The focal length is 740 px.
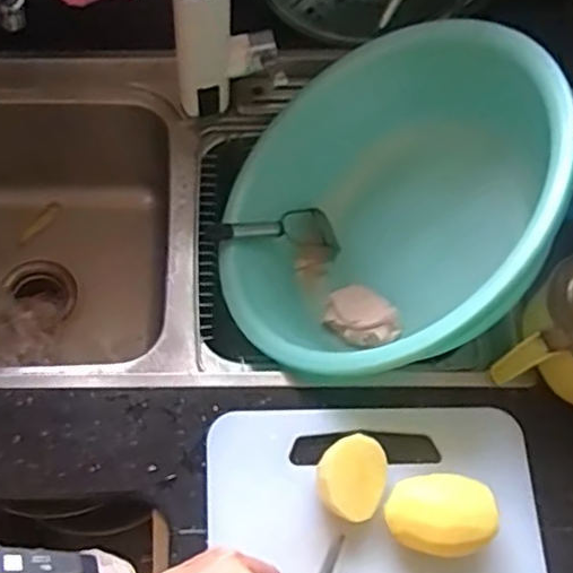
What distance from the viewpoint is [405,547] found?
2.147ft

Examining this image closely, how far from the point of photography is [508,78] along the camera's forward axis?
73.6cm

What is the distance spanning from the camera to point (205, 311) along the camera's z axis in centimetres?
80.3

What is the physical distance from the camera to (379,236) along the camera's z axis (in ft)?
2.94

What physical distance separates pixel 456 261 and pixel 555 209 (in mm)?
190

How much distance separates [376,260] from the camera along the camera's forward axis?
2.955ft

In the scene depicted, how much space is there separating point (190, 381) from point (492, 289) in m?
0.29

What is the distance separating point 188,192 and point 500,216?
0.34 metres

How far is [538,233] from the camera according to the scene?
626 mm

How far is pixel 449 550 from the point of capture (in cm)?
62.6

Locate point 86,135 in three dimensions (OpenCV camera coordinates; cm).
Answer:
(-27.1, -20.2, 98.1)

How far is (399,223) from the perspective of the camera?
2.876 feet

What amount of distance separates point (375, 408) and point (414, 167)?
0.29 m

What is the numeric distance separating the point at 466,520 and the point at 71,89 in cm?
66.0

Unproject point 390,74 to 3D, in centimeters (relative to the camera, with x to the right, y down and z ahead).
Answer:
(10.9, -22.8, 82.9)

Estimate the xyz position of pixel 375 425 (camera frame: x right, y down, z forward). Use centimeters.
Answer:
(8.2, 13.4, 70.9)

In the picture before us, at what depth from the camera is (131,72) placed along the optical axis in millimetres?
890

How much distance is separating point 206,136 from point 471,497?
0.51 meters
